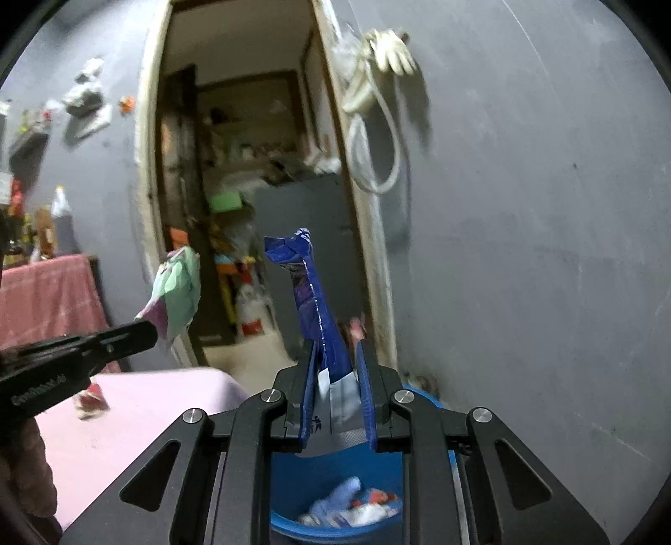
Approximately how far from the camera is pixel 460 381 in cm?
67.6

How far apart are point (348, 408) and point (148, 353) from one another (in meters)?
0.901

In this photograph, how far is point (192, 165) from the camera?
1339 millimetres

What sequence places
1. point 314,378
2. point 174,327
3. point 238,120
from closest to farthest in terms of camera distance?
point 314,378
point 174,327
point 238,120

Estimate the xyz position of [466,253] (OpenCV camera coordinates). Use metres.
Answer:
(0.331, -0.064, 0.577)

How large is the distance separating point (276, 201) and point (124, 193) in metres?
0.654

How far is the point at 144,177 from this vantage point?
614 mm

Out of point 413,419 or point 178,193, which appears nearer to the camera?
point 413,419

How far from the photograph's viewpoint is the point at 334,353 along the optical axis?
4.04 inches

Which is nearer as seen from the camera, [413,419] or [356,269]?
[413,419]

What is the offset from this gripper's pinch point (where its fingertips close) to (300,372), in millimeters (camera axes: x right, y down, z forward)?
(-13, -2, -40)

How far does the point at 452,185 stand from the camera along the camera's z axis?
56.2 cm

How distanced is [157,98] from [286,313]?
1.112 m

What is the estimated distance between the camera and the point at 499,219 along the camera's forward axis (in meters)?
0.443

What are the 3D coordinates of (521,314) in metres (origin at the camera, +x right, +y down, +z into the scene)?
(0.391, 0.073, 0.427)

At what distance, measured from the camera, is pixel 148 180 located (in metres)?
0.628

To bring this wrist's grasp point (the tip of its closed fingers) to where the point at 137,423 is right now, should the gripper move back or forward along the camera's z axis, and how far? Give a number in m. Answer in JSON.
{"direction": "forward", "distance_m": 0.072}

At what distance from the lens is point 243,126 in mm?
1772

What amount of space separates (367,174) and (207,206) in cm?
126.3

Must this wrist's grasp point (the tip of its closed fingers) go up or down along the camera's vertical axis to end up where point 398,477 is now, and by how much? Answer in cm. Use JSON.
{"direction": "down", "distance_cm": 32.1}

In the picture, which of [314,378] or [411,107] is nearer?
[314,378]

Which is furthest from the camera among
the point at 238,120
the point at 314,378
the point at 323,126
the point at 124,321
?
the point at 238,120

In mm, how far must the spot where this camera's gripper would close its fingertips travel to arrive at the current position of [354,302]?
1142

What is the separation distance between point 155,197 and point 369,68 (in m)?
0.784

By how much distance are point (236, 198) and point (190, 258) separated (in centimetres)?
175.1

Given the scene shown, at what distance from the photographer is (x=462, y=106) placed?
42.9 centimetres

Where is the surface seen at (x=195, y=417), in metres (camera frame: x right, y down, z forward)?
(-0.042, 0.042, 0.062)
